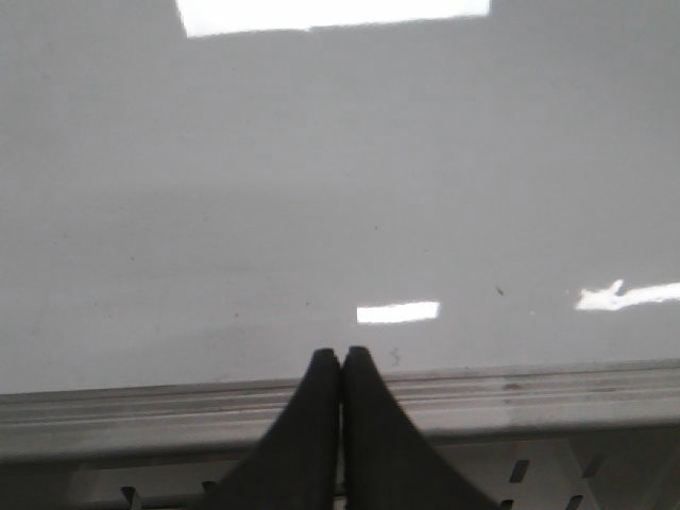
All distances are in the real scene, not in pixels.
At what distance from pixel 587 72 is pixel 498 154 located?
0.130 feet

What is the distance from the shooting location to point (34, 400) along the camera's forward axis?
158 mm

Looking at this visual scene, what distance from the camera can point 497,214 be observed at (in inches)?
6.55

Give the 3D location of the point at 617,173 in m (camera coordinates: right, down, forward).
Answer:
(0.088, -0.023, 0.168)

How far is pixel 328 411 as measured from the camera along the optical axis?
0.086 m

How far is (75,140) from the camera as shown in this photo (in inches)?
6.43

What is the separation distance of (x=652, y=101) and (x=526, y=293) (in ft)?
0.247

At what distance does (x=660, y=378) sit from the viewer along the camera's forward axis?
6.52 inches

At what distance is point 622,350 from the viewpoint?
166mm

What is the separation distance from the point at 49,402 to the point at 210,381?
0.048m

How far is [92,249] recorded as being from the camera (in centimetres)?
16.1

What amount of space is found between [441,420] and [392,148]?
0.086 meters

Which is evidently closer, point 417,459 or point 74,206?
point 417,459

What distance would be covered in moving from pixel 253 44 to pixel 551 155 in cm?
10.2

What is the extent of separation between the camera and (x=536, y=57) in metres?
0.170

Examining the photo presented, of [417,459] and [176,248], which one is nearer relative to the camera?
[417,459]

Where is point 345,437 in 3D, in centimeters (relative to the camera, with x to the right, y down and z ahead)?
(0.0, 3.2, 8.6)

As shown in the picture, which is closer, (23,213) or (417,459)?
(417,459)

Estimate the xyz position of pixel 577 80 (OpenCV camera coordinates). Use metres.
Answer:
(0.075, -0.053, 0.170)

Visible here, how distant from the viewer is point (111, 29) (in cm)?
16.6

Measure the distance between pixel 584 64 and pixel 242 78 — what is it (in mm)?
111
